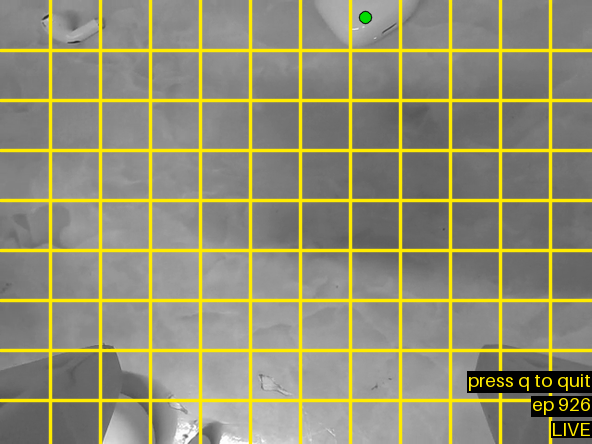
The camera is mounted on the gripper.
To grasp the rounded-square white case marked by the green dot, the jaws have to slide right.
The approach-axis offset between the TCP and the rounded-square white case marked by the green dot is 5.1 inches.
